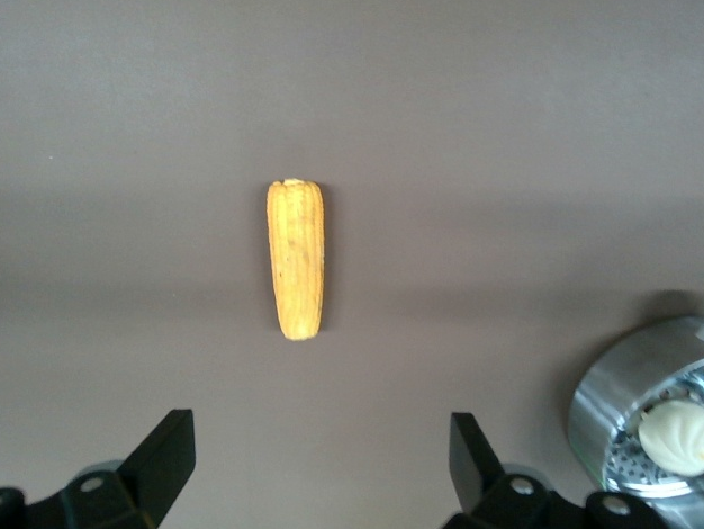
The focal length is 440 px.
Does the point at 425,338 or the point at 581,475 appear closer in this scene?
the point at 425,338

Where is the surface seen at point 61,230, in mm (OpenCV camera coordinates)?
(-291, -34, 434)

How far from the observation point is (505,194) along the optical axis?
420 millimetres

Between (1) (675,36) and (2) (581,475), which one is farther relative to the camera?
(2) (581,475)

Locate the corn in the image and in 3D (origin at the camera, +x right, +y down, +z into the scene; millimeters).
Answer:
(295, 258), at (-51, -6, 394)

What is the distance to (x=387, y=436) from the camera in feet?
1.656

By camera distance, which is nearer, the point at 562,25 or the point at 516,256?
the point at 562,25

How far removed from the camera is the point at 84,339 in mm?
470

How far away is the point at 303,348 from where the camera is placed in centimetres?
47.1

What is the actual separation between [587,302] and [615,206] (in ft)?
0.335

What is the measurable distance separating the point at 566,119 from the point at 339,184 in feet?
0.721

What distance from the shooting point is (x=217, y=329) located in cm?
46.5

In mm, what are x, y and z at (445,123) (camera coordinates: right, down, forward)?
(87, -131, 402)

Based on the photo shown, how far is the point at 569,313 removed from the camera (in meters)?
0.458

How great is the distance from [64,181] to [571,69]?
48.7cm

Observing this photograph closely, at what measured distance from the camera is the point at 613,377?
1.432ft

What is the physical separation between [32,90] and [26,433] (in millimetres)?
384

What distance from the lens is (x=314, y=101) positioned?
0.397 m
